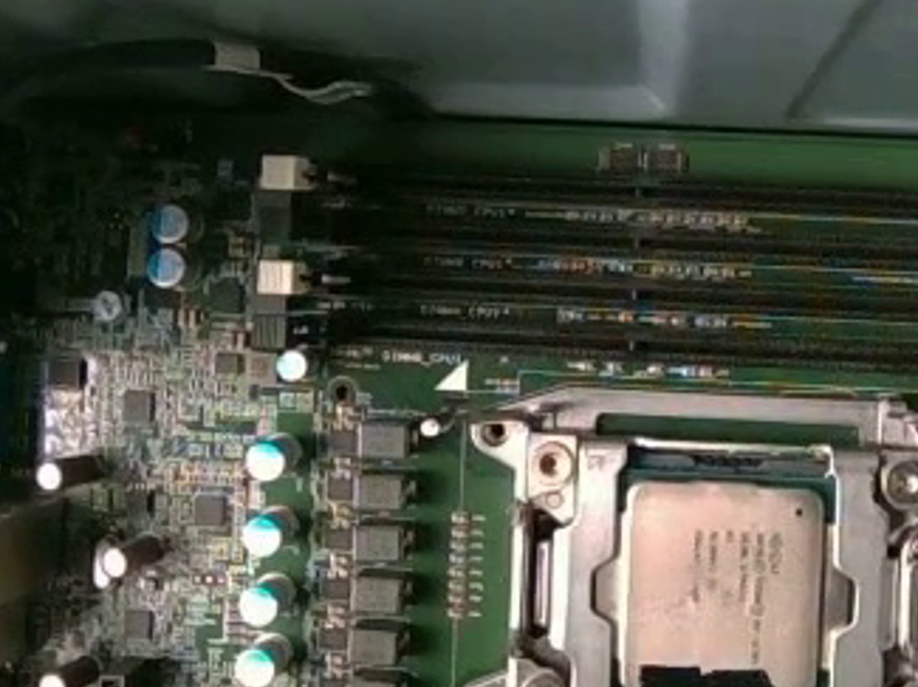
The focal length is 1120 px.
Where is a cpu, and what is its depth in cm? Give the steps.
Location: (721, 580)
Endpoints: (623, 579), (820, 596)
Size in the image = √((820 - 623)² + (596 - 579)²) = 198 px
Real size ≈ 3.8 cm
Depth = focal length · real size / size in the image = 1120 · 3.8 / 198 = 21.5 cm
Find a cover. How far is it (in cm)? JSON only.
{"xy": [563, 527], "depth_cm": 22.1}
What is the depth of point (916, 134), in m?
0.215
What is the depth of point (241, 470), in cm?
23.0
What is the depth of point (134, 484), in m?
0.231
